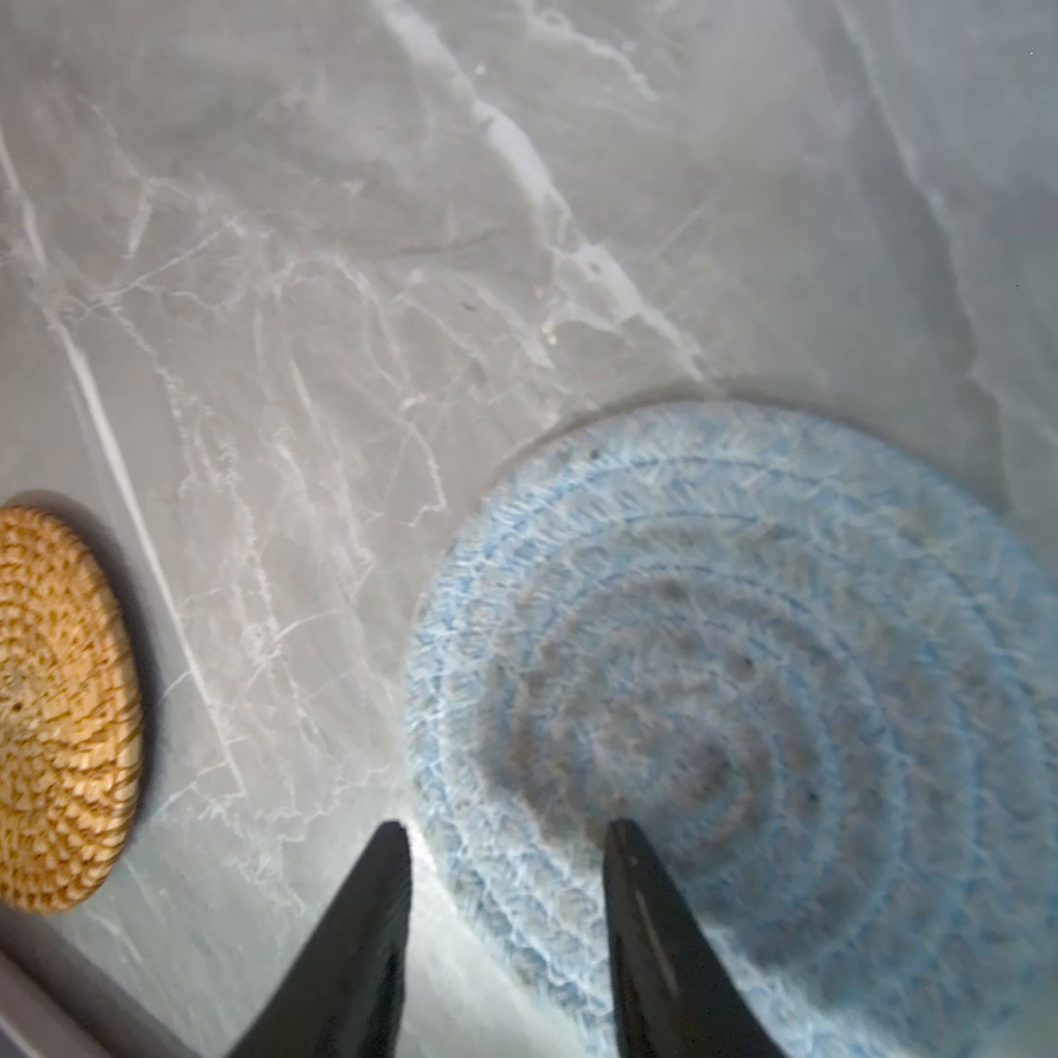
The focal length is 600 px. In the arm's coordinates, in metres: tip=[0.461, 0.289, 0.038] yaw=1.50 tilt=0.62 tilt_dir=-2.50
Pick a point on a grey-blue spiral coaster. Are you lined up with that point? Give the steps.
Grey-blue spiral coaster: pixel (741, 641)
Where the gripper would land if lowered straight down: (534, 808)
Offset right in the image ~ 0.035 m
Offset up in the image ~ 0.032 m
Image right, in the arm's axes = (cos(yaw), sin(yaw)) = (cos(1.50), sin(1.50)) = (0.071, 0.997)
Image up, in the arm's axes = (-sin(yaw), cos(yaw)) = (-0.997, 0.071)
Move = offset right * image right + offset up * image up = 0.035 * (0.071, 0.997) + 0.032 * (-0.997, 0.071) = (-0.029, 0.037) m
Target = tip + move = (0.461, 0.289) + (-0.029, 0.037) = (0.432, 0.326) m
Length of the move = sqrt((-0.029)**2 + 0.037**2) = 0.047 m
Lined up (within 0.02 m)? 0.047 >= 0.02, so no
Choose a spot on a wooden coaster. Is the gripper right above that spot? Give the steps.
Wooden coaster: pixel (35, 721)
Where the gripper would land if lowered straight down: (534, 808)
Offset right in the image ~ -0.154 m
Offset up in the image ~ -0.007 m (measured in the arm's xy plane; from this camera angle, the point appears above the landing spot)
Image right, in the arm's axes = (cos(yaw), sin(yaw)) = (cos(1.50), sin(1.50)) = (0.071, 0.997)
Image up, in the arm's axes = (-sin(yaw), cos(yaw)) = (-0.997, 0.071)
Move = offset right * image right + offset up * image up = -0.154 * (0.071, 0.997) + (-0.007) * (-0.997, 0.071) = (-0.004, -0.154) m
Target = tip + move = (0.461, 0.289) + (-0.004, -0.154) = (0.457, 0.135) m
Length of the move = sqrt((-0.004)**2 + (-0.154)**2) = 0.154 m
Lined up (within 0.02 m)? 0.154 >= 0.02, so no
